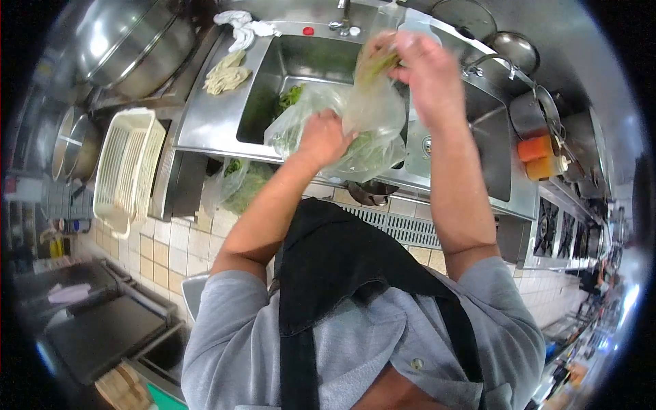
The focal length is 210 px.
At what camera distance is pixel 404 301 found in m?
0.198

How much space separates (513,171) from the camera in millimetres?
604

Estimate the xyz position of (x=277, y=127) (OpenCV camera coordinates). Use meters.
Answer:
(-0.127, -0.197, 0.498)

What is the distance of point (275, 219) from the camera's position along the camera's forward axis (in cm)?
32.2

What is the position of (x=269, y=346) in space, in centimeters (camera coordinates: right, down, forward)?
(-5.4, 13.0, 15.9)

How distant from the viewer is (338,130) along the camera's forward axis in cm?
37.0

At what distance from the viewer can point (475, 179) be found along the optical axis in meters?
0.227

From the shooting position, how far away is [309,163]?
13.71 inches

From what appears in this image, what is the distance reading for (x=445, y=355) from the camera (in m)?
0.130

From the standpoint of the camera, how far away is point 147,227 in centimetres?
128.3

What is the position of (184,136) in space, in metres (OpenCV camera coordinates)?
(-0.479, -0.232, 0.553)

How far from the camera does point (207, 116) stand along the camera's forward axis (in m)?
0.557
